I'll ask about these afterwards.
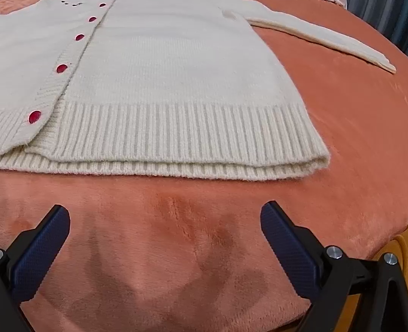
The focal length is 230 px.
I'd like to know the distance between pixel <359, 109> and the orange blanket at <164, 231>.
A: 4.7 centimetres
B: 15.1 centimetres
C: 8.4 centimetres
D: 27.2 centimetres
D
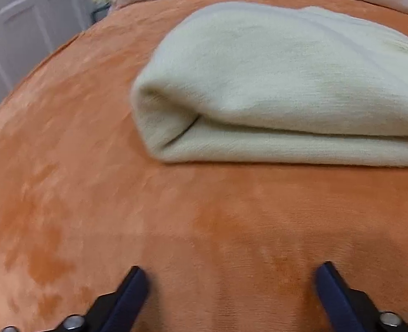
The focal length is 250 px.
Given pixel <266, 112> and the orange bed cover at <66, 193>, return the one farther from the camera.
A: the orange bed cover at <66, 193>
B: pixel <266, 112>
A
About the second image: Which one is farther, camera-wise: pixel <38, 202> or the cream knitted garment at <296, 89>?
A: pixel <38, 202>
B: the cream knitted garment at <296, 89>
A
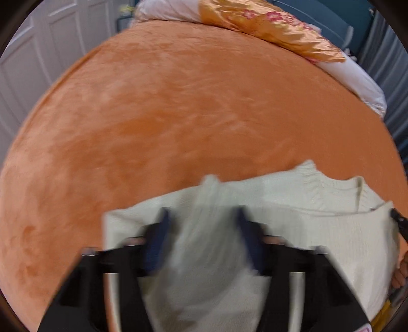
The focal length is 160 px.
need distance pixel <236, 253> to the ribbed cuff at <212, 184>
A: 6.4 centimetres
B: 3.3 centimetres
A
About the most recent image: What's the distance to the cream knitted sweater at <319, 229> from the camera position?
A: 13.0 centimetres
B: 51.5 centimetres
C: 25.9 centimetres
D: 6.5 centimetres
A
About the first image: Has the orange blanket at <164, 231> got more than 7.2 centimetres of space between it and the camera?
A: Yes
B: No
A
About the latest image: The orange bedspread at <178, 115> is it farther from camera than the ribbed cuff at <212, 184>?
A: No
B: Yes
B
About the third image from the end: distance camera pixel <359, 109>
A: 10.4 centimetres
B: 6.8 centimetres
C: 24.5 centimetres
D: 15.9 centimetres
C
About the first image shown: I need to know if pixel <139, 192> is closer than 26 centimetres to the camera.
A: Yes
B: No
A
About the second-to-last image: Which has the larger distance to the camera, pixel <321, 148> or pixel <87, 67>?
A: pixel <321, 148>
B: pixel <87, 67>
B
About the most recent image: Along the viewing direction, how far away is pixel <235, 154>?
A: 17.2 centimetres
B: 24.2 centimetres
A
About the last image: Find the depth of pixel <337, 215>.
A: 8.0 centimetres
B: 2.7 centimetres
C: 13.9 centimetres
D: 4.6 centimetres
C
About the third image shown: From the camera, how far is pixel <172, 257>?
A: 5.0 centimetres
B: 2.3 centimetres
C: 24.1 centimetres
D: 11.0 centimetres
D
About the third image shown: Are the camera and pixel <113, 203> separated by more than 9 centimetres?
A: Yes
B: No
A
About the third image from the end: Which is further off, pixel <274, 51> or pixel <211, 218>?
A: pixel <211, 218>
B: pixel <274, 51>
B
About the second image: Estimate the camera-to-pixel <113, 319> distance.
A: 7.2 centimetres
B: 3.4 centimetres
A
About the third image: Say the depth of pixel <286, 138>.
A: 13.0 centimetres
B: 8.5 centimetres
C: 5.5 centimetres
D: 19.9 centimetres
D
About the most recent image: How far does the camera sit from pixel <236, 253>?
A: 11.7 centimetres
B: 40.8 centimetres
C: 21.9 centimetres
A
